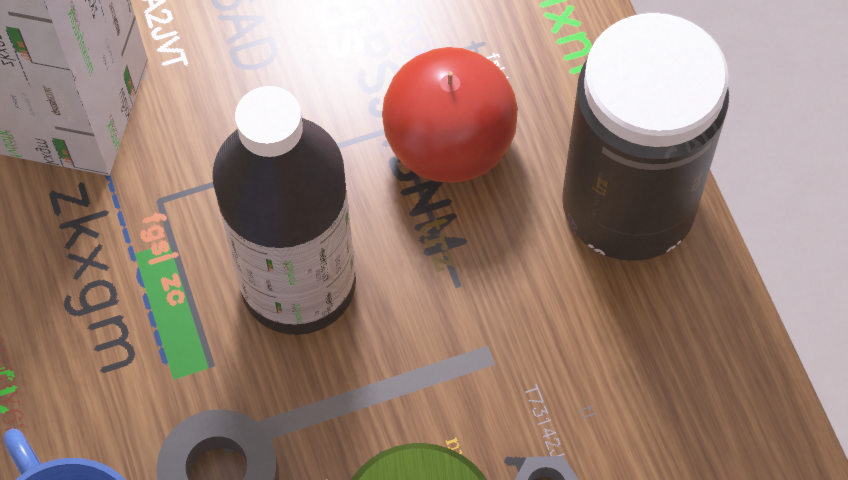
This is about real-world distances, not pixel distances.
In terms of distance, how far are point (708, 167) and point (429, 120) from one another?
0.494 feet

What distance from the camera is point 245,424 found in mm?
915

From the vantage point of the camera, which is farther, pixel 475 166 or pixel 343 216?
pixel 475 166

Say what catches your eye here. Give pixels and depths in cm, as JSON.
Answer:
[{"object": "bottle", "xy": [285, 214], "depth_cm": 83.3}]

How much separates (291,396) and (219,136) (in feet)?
0.55

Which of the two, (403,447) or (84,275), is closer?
(403,447)

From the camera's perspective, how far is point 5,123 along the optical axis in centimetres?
96.7

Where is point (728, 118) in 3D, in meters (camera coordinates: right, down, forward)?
(0.363, -0.145, 2.088)

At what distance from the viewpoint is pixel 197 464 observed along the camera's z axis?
925 millimetres

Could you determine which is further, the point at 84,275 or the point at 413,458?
the point at 84,275

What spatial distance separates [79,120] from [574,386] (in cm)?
30.3

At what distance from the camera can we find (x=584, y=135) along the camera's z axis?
2.892ft

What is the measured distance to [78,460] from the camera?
0.84 metres

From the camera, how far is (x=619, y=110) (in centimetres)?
84.9

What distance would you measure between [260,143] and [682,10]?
56.43 inches

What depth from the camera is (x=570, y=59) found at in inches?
40.56

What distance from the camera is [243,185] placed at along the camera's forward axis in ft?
2.72

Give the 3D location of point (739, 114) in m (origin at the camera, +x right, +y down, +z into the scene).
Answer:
(0.377, -0.150, 2.090)
